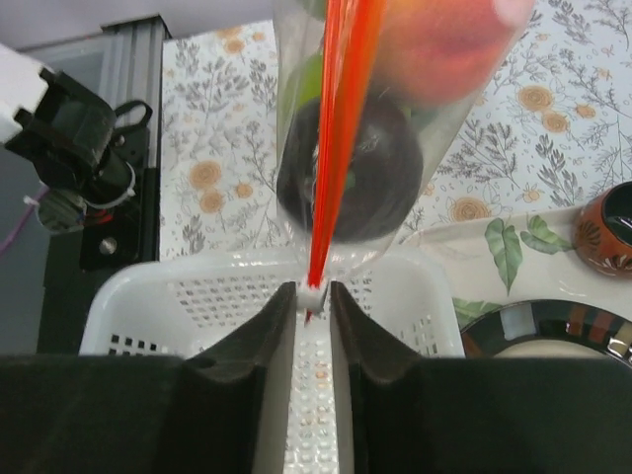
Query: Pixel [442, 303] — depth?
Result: 26.5 cm
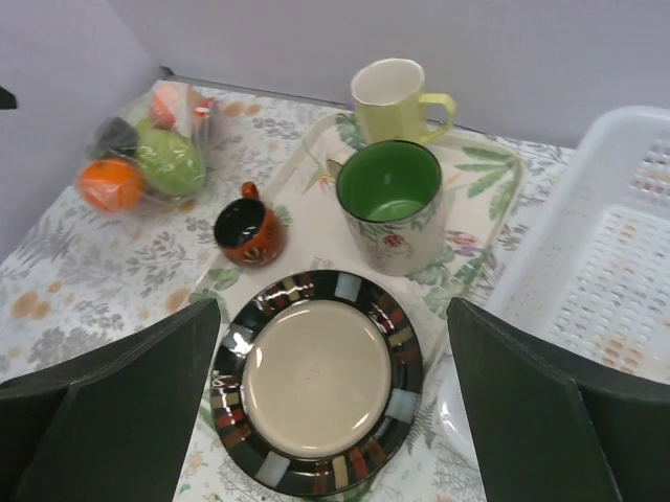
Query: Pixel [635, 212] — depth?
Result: 43.2 cm
